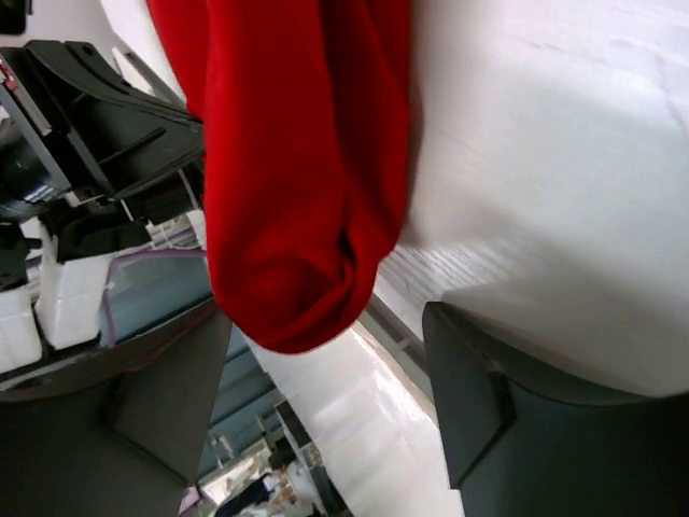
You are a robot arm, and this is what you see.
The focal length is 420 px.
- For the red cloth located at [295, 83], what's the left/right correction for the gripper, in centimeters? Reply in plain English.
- In the left-right direction, the red cloth is displaced from the claw by 0.5 centimeters to the left.
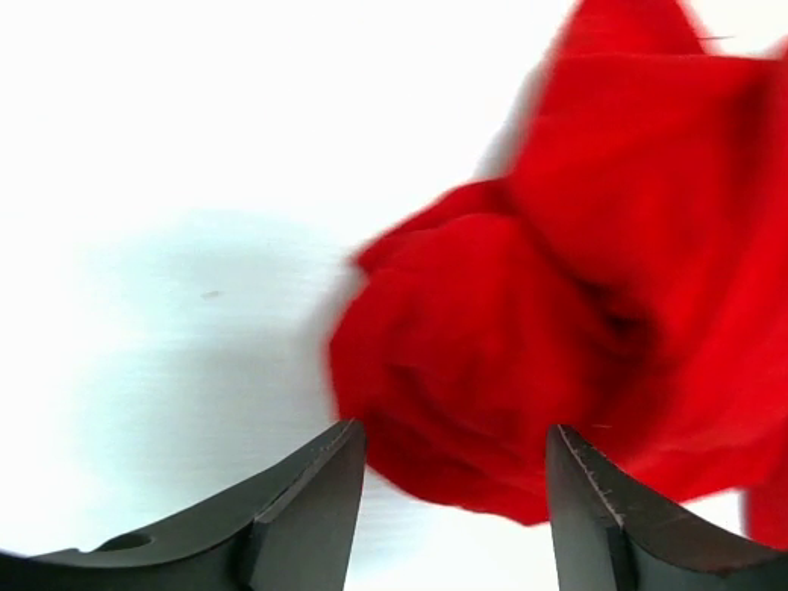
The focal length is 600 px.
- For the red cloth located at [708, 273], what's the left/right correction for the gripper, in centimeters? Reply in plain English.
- In the left-right direction, the red cloth is displaced from the claw by 6.3 centimeters to the right.
